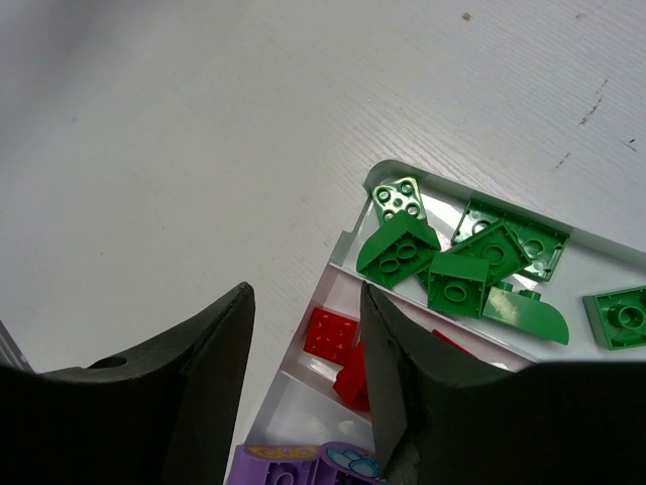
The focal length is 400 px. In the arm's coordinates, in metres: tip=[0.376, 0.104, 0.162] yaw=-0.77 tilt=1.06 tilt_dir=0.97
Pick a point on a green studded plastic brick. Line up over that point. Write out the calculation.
Green studded plastic brick: at (400, 250)
Spot straight below the gripper: (371, 300)
Offset right in the picture ~ 0.025 m
Offset up in the picture ~ 0.031 m
Picture right, in the arm's axes = (cos(yaw), sin(yaw)) = (cos(-0.77), sin(-0.77)) = (0.718, -0.696)
Picture up, in the arm's axes = (-sin(yaw), cos(yaw)) = (0.696, 0.718)
Move = offset right * picture right + offset up * picture up = 0.025 * (0.718, -0.696) + 0.031 * (0.696, 0.718) = (0.040, 0.005) m
Target = tip + move = (0.376, 0.104) + (0.040, 0.005) = (0.416, 0.109) m
Distance to move = sqrt(0.040**2 + 0.005**2) = 0.040 m
Lined up to begin with (within 0.02 m)? 0.040 >= 0.02, so no
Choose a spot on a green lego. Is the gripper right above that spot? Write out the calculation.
Green lego: at (521, 310)
Spot straight below the gripper: (371, 300)
Offset right in the picture ~ 0.094 m
Offset up in the picture ~ -0.006 m
Picture right, in the arm's axes = (cos(yaw), sin(yaw)) = (cos(-0.77), sin(-0.77)) = (0.718, -0.696)
Picture up, in the arm's axes = (-sin(yaw), cos(yaw)) = (0.696, 0.718)
Move = offset right * picture right + offset up * picture up = 0.094 * (0.718, -0.696) + (-0.006) * (0.696, 0.718) = (0.063, -0.070) m
Target = tip + move = (0.376, 0.104) + (0.063, -0.070) = (0.439, 0.034) m
Distance to move = sqrt(0.063**2 + (-0.070)**2) = 0.094 m
Lined up (within 0.02 m)? 0.094 >= 0.02, so no
